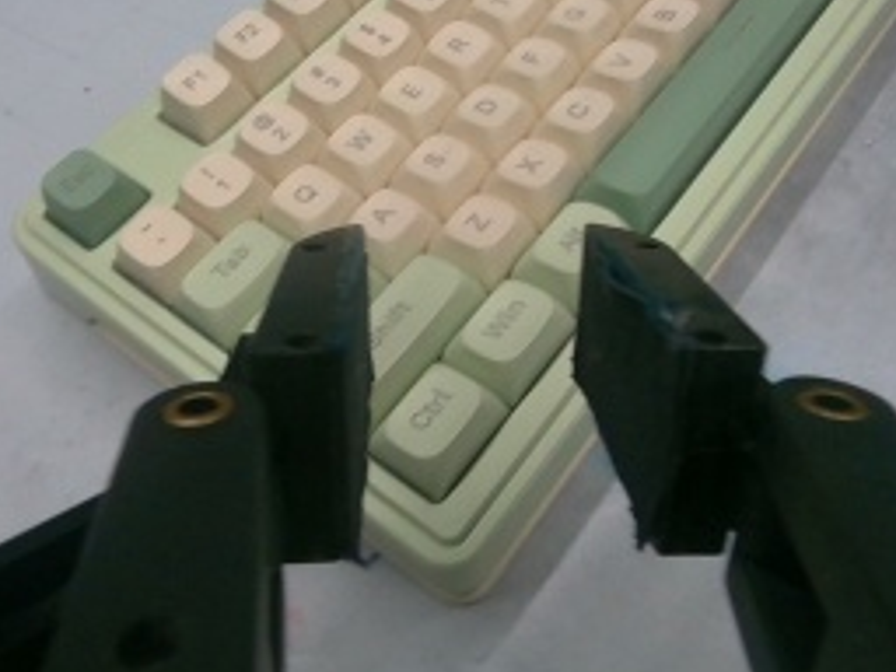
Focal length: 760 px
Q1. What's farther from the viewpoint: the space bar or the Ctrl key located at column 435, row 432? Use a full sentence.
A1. In this photo, of the space bar and the Ctrl key located at column 435, row 432, the more distant one is the space bar.

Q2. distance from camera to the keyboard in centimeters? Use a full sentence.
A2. From where the picture was taken, the keyboard is about 17.9 centimetres away.

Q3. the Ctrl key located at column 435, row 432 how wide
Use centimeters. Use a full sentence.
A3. Side to side, the width of the Ctrl key located at column 435, row 432 is about 1.7 centimetres.

